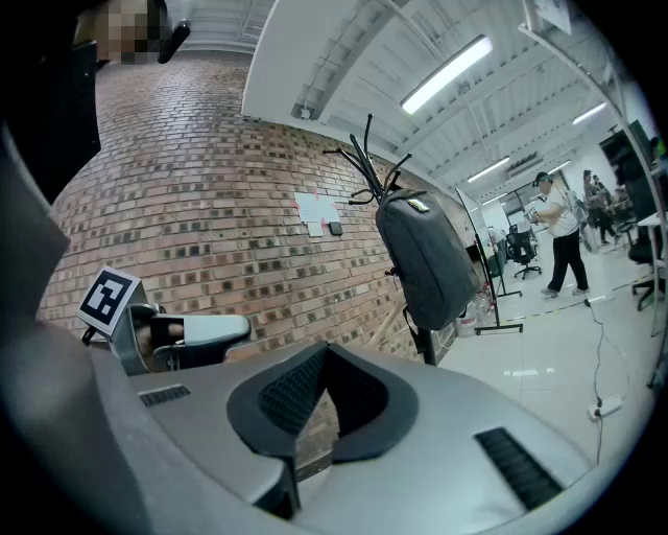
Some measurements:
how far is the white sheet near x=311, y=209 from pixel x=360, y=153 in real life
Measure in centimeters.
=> 46.1 centimeters
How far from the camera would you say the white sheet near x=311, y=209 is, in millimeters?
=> Estimated at 982 millimeters.
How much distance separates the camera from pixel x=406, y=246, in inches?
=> 16.3 inches from the camera.
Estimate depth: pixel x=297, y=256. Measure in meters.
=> Close to 0.847 meters.
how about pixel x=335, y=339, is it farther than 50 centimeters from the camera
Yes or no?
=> Yes
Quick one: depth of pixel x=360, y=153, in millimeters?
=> Around 647 millimeters.
